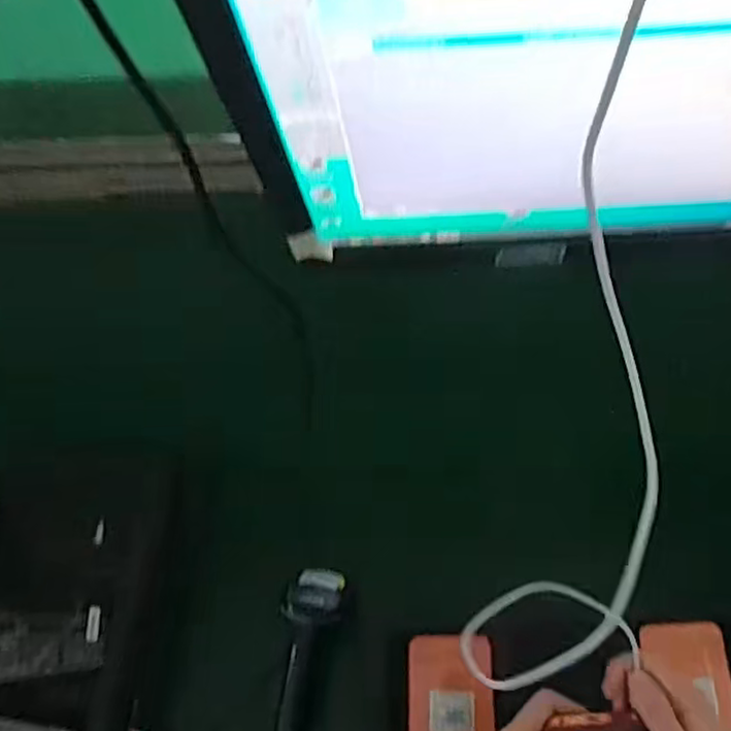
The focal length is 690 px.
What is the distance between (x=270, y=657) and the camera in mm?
752

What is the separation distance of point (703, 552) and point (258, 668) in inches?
19.10

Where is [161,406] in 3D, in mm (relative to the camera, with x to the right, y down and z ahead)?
(-233, 50, 814)

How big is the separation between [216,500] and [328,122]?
0.603m

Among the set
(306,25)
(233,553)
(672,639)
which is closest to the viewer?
(306,25)

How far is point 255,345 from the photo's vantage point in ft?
2.762

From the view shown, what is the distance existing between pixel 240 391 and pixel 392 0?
0.639 m

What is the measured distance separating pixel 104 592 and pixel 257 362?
0.984 feet

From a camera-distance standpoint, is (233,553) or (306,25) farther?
(233,553)

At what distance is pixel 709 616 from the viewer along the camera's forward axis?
2.064ft

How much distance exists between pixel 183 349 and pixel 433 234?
50.2 centimetres

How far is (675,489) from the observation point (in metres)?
0.683

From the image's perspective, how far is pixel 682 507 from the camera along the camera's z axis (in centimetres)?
67.5

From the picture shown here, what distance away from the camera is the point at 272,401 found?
841 millimetres

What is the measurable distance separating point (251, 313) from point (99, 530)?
0.295 meters

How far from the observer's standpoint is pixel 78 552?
2.487ft

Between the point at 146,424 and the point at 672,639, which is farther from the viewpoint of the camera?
the point at 146,424

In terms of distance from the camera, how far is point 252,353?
2.764ft

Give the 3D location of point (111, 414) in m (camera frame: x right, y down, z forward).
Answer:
(-0.287, 0.059, 0.810)

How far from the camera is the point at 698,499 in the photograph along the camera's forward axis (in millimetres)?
665

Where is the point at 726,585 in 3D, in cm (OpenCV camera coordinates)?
(34.9, 21.3, 62.8)

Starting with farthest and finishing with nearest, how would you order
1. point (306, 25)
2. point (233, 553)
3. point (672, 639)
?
point (233, 553)
point (672, 639)
point (306, 25)
